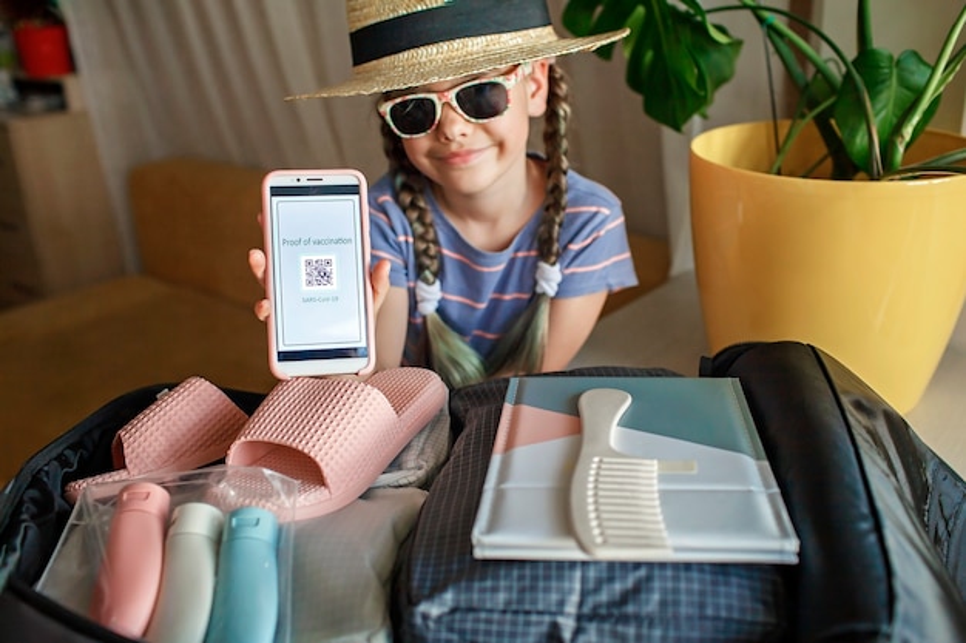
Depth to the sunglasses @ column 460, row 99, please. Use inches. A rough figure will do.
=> 50 in
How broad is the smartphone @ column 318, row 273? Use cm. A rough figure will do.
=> 8 cm
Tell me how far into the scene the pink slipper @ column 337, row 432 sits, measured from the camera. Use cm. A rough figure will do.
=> 100 cm
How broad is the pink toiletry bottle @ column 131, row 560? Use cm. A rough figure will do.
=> 4 cm
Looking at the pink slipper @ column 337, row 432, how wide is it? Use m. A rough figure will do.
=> 0.09 m
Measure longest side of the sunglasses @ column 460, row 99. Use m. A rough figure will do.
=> 0.14 m
